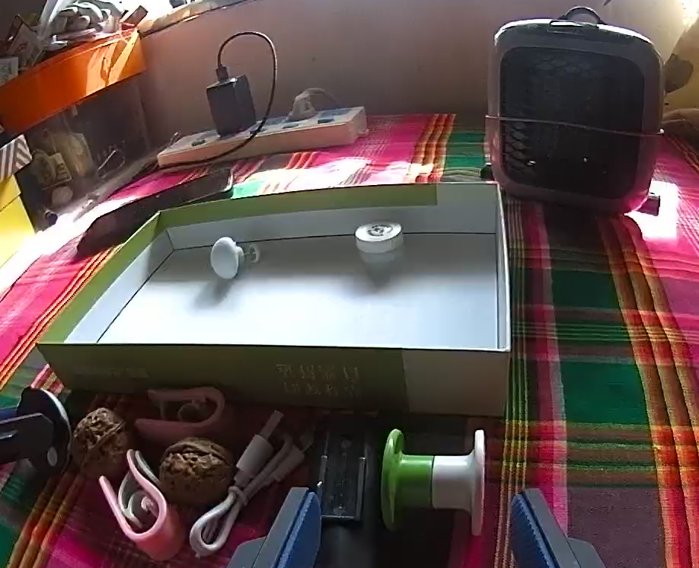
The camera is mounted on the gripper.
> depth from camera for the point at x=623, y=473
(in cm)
The distance between the lens and the point at x=623, y=473 is 13.8 centimetres.
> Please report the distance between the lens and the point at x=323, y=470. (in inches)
In this image, the depth of the point at x=323, y=470 is roughly 5.6 inches.
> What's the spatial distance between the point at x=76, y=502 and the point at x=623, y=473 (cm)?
The distance from the point at x=76, y=502 to the point at x=623, y=473 is 23.3 centimetres.
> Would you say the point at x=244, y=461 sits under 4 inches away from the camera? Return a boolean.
False
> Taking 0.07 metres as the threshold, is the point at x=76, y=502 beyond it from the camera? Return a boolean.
True
